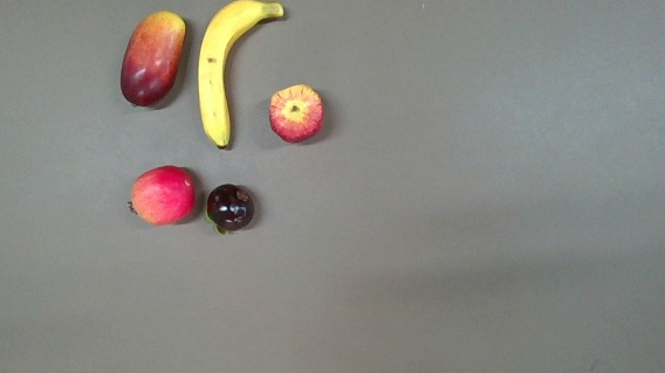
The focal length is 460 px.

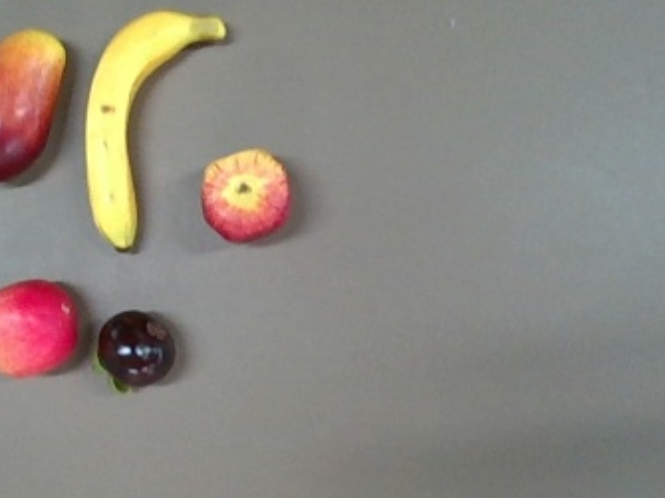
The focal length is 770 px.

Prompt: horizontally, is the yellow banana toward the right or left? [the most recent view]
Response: Left

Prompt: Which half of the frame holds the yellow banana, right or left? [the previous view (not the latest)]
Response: Left

